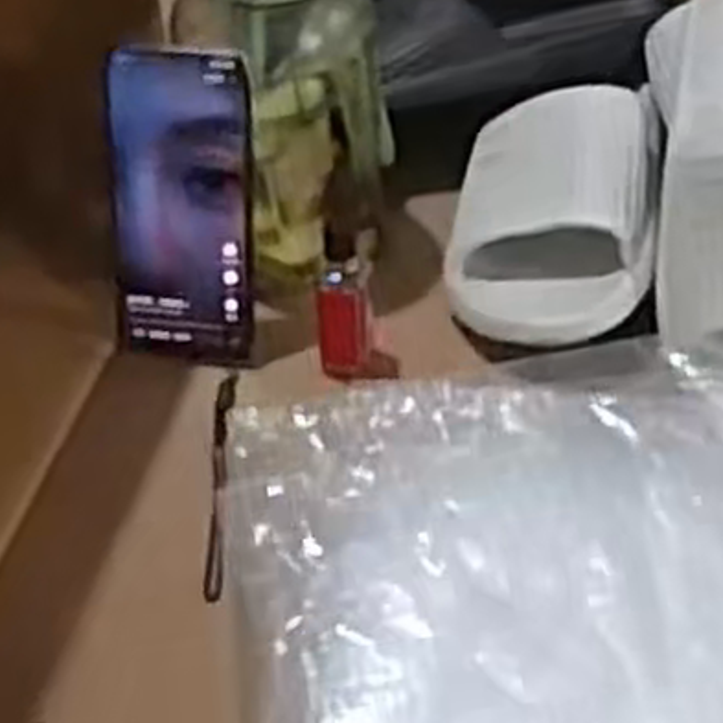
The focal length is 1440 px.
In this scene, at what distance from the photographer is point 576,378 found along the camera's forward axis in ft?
2.283

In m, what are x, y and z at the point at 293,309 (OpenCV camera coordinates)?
(-0.038, -0.029, 0.808)

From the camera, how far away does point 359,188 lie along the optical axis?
2.760 feet

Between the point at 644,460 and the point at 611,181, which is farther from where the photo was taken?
the point at 611,181

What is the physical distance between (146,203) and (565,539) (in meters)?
0.289

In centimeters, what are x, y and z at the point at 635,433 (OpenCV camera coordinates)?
(12.7, 3.3, 66.6)

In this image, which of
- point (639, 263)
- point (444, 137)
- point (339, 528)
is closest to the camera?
point (339, 528)

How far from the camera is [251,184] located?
759 mm

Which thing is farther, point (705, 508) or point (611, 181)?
point (611, 181)

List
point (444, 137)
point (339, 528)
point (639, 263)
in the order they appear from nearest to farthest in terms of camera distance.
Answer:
point (339, 528) → point (639, 263) → point (444, 137)

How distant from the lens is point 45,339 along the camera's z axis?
0.735 m

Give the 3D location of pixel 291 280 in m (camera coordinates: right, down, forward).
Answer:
(-0.039, -0.045, 0.808)

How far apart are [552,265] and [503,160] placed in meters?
0.072

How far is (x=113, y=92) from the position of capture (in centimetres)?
74.1

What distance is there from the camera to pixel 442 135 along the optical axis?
0.885 meters

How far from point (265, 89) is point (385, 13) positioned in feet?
0.509

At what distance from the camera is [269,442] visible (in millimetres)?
674

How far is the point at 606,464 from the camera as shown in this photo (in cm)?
65.3

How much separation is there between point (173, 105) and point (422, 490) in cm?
23.9

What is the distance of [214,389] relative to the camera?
0.757 m

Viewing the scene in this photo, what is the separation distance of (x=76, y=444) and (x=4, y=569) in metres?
0.079

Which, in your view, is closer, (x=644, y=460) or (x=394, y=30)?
(x=644, y=460)

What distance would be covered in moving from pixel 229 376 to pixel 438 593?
0.219m
